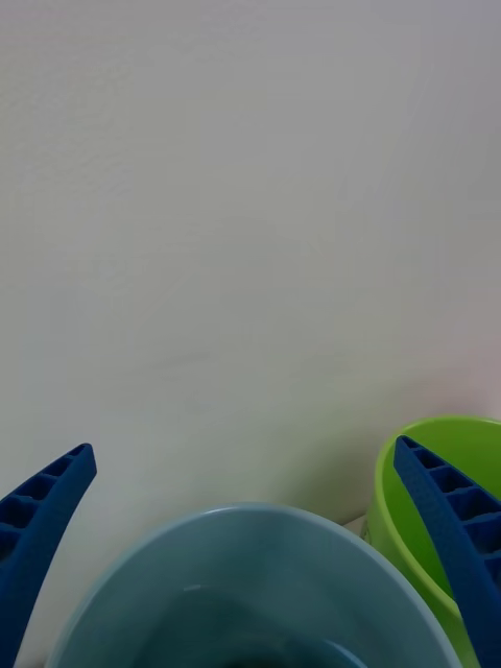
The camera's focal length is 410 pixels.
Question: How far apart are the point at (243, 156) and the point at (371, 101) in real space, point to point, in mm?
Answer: 97 millimetres or so.

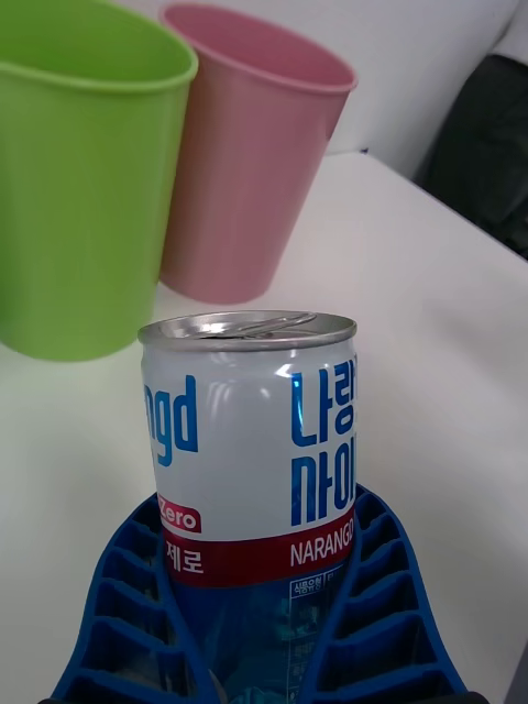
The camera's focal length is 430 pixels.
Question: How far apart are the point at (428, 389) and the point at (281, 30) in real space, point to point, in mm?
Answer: 379 millimetres or so.

